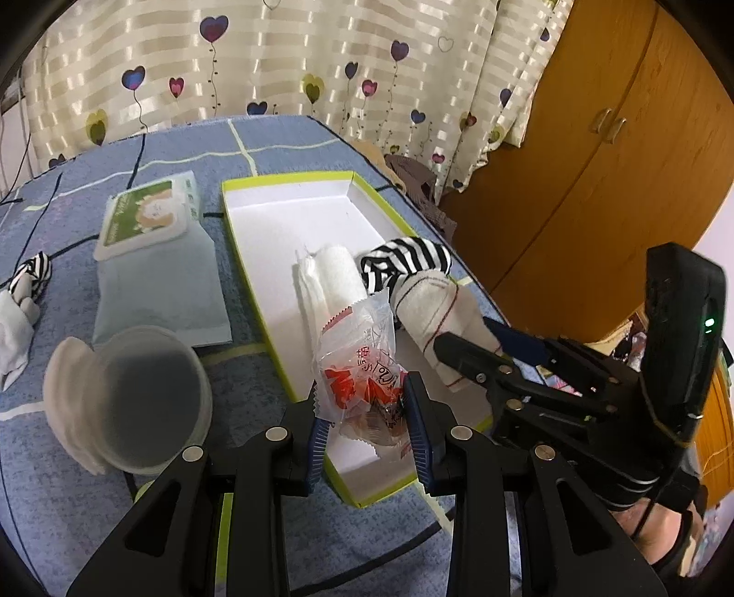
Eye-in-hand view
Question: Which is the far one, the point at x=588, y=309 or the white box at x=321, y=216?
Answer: point at x=588, y=309

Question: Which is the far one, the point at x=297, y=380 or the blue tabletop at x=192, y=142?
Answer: blue tabletop at x=192, y=142

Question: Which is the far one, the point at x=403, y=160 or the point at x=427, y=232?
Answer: point at x=403, y=160

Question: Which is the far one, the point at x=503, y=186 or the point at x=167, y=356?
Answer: point at x=503, y=186

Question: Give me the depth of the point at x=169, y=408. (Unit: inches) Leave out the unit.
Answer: 4.2

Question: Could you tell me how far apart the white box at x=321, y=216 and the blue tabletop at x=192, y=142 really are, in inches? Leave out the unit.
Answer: 11.1

